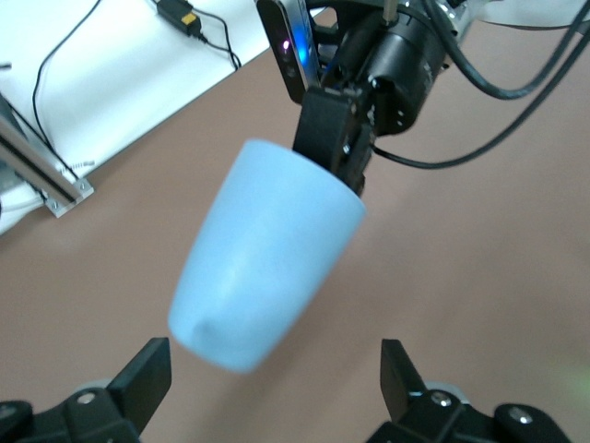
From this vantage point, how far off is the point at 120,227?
65.0 centimeters.
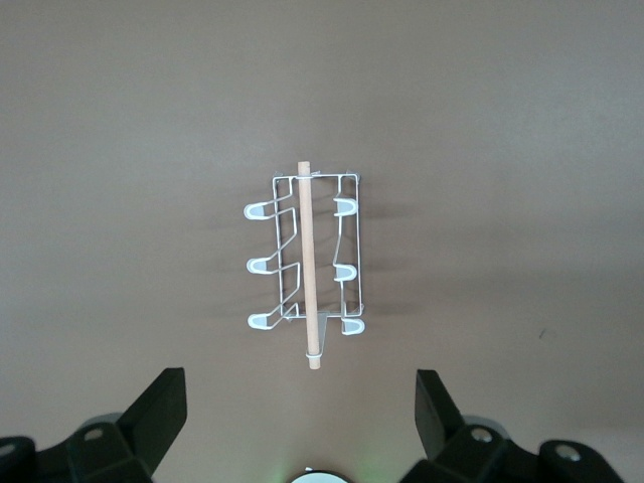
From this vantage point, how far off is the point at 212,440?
70.1 centimeters.
